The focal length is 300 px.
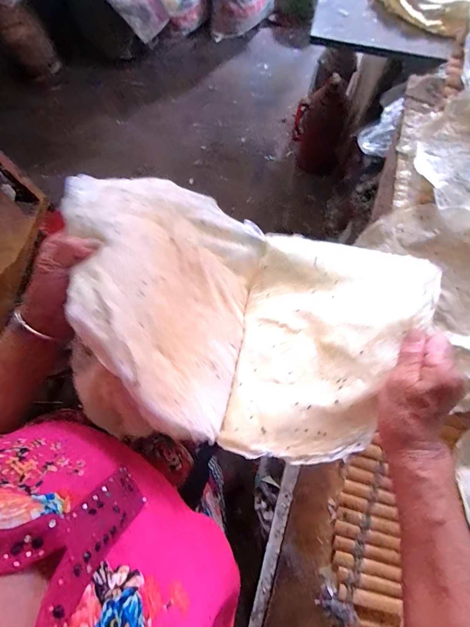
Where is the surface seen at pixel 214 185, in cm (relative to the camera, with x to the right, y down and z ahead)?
(-9.7, -61.7, 147.2)

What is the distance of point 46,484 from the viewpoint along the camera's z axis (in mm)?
220

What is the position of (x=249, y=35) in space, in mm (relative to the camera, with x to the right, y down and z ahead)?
(78, -1496, 1644)

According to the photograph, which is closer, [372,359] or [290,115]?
[372,359]

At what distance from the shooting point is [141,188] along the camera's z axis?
382 millimetres

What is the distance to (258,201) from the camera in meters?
1.430

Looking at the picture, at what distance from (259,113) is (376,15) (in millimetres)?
918

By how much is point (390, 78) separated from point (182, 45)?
128.7 cm

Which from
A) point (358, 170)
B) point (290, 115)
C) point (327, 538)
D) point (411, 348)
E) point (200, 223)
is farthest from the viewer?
point (290, 115)

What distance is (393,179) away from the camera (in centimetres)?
53.4

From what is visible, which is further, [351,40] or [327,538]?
[351,40]

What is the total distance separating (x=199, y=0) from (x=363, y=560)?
2.177m

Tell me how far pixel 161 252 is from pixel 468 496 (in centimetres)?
58.5

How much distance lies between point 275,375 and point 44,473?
9.22 inches

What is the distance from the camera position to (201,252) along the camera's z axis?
428 mm

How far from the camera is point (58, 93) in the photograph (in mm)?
1752

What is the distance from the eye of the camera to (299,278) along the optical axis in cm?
45.1

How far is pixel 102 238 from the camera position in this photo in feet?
1.006

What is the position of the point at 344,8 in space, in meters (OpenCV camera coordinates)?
(0.243, -0.679, 0.679)

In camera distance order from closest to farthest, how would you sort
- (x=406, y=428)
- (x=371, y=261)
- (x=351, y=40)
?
1. (x=406, y=428)
2. (x=371, y=261)
3. (x=351, y=40)

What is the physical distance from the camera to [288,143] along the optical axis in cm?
148.6

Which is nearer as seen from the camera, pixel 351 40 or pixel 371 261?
pixel 371 261

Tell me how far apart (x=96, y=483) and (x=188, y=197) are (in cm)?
37.1
